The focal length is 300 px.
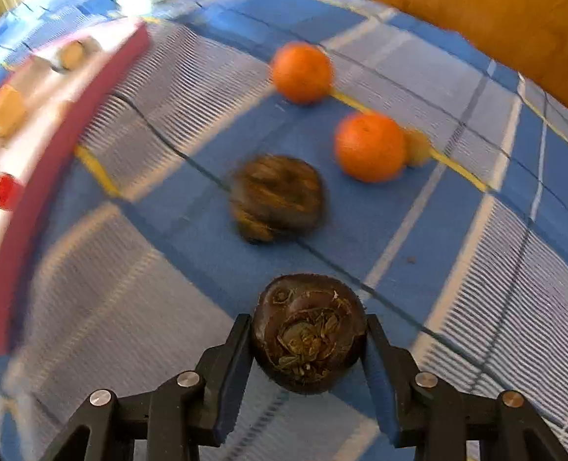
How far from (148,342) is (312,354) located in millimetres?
81

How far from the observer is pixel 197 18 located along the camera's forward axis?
24.6 cm

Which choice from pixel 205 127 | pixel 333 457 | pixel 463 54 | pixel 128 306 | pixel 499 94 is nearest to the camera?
pixel 333 457

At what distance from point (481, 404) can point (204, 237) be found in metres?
0.14

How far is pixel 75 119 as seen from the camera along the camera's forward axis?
0.16m

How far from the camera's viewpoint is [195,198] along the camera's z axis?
0.527ft

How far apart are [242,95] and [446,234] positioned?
0.529 feet

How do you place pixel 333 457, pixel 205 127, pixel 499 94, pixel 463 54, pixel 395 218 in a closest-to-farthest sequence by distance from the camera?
pixel 333 457
pixel 395 218
pixel 205 127
pixel 499 94
pixel 463 54

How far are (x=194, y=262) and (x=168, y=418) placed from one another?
9.1 centimetres

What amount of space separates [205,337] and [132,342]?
0.122ft

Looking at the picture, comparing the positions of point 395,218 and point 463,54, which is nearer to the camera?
point 395,218

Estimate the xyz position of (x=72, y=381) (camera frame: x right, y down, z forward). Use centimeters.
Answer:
(-10.5, 7.1, 10.6)

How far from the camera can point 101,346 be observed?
12.1 centimetres

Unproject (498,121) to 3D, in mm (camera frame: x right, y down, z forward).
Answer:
(179, -95, 197)

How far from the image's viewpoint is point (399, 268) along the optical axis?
145 mm

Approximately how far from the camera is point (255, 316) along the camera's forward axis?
108 millimetres

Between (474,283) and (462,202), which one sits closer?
(474,283)

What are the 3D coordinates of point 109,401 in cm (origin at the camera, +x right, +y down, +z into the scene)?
(-4.9, 4.6, 6.3)

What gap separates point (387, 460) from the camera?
0.10 metres

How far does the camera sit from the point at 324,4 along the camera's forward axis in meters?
0.27

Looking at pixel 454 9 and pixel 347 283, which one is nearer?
pixel 347 283

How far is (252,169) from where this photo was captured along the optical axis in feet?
0.47

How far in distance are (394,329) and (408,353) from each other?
1.83 inches
